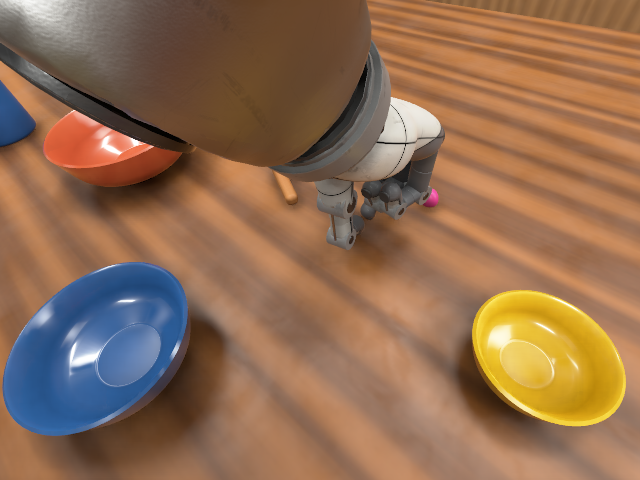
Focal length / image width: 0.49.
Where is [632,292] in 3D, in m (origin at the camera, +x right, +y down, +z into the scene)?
(0.235, 0.039, 0.244)

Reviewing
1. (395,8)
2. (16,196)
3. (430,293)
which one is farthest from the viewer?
(395,8)

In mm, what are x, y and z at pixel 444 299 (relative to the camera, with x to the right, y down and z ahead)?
(97, 46, 253)

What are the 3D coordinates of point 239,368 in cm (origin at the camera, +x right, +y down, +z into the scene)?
(-5.8, 9.2, 23.3)

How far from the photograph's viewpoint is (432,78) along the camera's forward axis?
0.466 meters

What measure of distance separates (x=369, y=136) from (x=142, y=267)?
0.202 meters

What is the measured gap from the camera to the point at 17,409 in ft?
0.612

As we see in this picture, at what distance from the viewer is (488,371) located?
187 millimetres

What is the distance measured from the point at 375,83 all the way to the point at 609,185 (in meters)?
0.321

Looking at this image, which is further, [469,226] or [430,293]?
[469,226]

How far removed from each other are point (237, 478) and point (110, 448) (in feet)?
0.286

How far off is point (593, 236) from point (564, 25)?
46.9 cm

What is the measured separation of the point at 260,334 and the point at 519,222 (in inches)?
9.69

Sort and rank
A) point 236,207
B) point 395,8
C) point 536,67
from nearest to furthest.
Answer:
point 236,207, point 536,67, point 395,8

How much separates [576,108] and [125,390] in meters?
0.542

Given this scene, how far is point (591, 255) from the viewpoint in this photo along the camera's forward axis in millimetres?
267

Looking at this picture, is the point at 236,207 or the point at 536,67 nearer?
the point at 236,207

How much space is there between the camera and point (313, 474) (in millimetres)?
191

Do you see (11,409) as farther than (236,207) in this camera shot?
No

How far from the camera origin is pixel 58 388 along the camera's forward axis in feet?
0.715

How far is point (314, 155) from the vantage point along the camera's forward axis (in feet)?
0.408

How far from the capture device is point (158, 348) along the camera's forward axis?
240 mm

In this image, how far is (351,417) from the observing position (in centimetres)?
20.8
